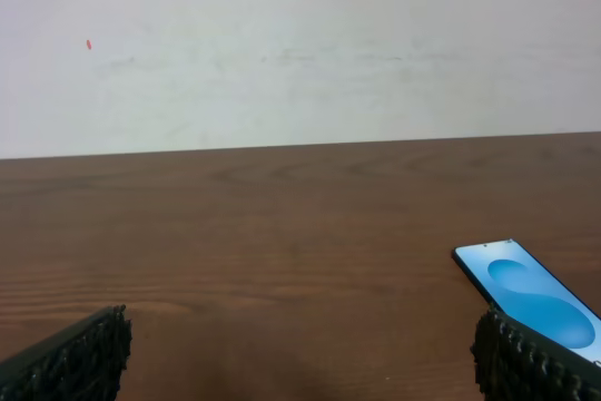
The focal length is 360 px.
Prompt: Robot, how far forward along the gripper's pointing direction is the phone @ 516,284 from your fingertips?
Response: Only counting the approach direction, the phone @ 516,284 is forward of the fingertip plane by 191 millimeters.

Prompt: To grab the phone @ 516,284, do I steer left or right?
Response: Horizontally, the phone @ 516,284 is offset from the gripper to the right.

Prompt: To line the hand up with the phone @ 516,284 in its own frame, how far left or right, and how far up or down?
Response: In the tool frame, pointing the fingers straight at the phone @ 516,284 calls for a shift of 193 millimeters to the right and 141 millimeters down.

